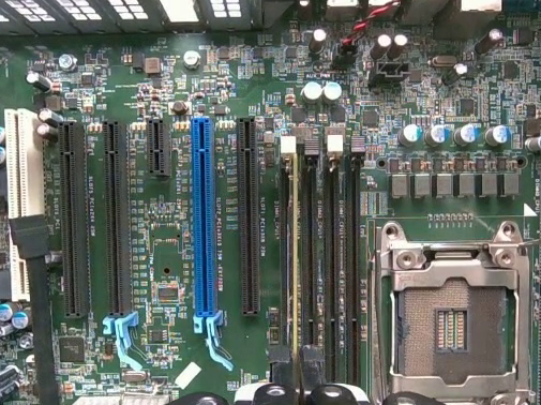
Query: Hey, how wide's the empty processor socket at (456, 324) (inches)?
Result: It's about 1.9 in across.
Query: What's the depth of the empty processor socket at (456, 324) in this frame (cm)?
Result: It's roughly 20.0 cm from the lens.
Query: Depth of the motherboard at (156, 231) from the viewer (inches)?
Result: Around 7.9 in.
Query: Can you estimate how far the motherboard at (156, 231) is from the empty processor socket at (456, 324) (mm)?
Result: Looks like 150 mm.
